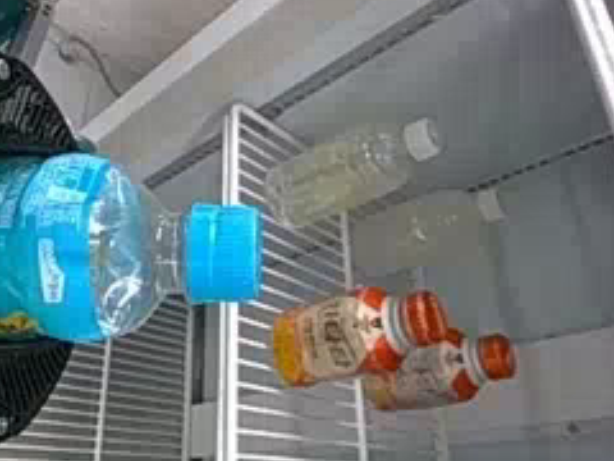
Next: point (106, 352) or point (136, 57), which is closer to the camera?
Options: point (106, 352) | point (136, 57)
point (106, 352)
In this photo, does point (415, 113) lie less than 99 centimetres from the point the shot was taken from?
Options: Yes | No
Yes
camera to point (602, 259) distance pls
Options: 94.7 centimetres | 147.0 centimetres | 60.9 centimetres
60.9 centimetres
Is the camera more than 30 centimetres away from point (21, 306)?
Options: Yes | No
No
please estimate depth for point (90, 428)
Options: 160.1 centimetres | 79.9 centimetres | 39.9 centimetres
79.9 centimetres
